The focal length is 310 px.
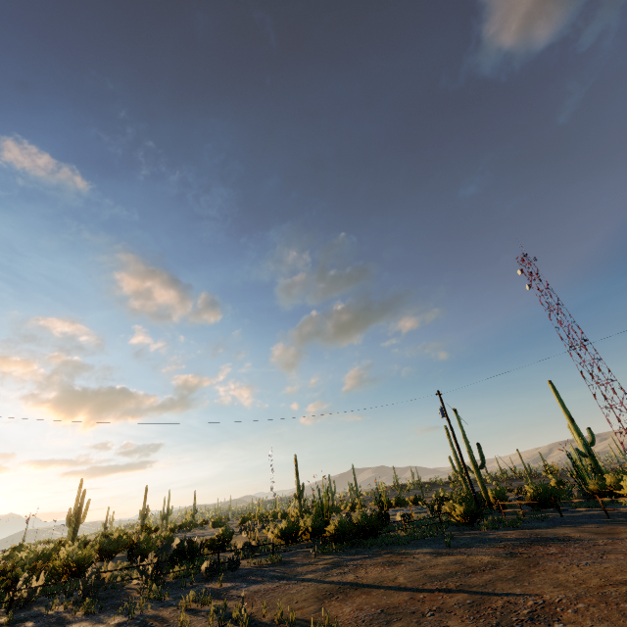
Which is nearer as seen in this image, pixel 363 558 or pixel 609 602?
pixel 609 602

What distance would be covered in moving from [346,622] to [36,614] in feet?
41.2

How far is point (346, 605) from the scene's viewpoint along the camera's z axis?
25.8 ft

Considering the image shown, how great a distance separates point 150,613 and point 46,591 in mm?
10686

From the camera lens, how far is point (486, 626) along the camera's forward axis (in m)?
5.63

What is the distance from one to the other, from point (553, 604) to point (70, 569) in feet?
72.8

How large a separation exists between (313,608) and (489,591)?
4328 mm

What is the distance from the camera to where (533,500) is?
2262 cm

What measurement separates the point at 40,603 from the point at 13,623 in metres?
3.10

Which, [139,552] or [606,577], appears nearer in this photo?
[606,577]

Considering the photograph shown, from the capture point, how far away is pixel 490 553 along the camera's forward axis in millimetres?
11625

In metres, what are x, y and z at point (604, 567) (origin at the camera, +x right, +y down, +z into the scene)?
(7.23, 6.31, 7.78)

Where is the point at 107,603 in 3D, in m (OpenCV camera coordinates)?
(-7.77, 10.95, 11.81)

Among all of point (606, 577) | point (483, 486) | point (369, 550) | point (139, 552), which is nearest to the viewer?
point (606, 577)

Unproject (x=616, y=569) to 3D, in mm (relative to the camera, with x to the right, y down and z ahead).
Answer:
(7261, 6135, 7508)

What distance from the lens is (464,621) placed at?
597cm

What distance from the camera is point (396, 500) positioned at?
186 ft

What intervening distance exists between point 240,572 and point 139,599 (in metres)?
4.24

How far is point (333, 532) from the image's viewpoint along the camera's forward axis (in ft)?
60.8

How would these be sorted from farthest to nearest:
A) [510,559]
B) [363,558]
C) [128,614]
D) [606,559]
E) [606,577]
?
[363,558]
[510,559]
[128,614]
[606,559]
[606,577]

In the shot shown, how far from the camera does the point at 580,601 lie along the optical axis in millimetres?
5977

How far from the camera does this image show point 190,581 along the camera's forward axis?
13.1 metres

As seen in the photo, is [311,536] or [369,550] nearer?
[369,550]
